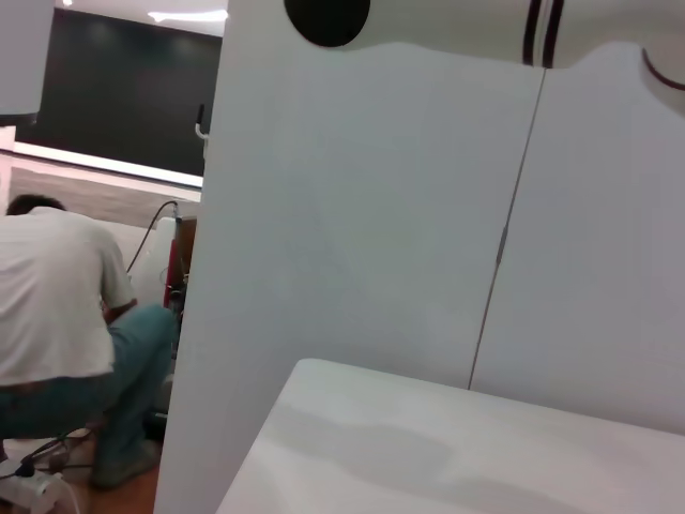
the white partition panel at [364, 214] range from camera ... 75.9 centimetres.
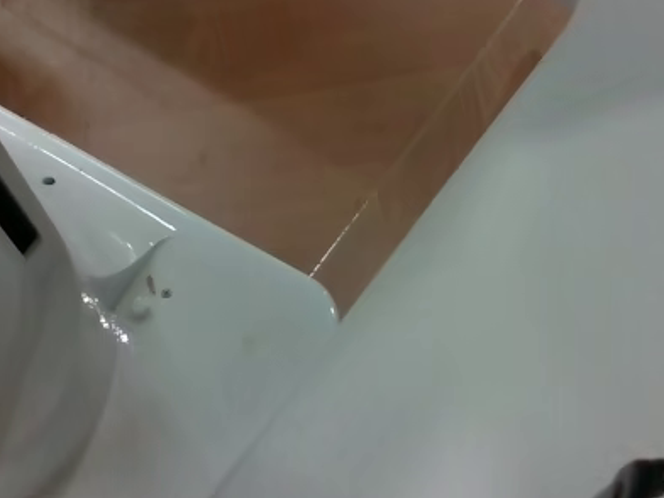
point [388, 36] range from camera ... 118.3 centimetres.
